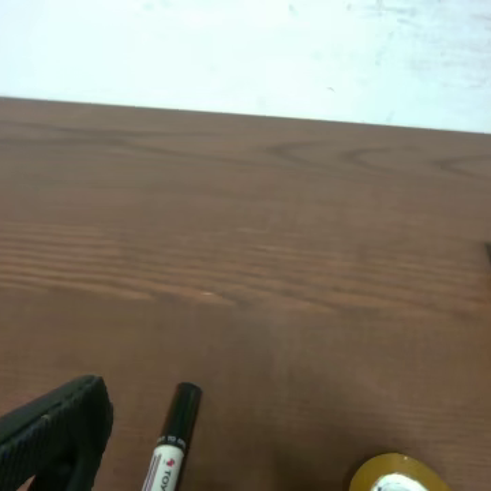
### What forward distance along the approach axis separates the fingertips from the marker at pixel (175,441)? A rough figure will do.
Roughly 9 centimetres

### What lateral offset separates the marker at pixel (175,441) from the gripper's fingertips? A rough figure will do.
Left by 7 centimetres

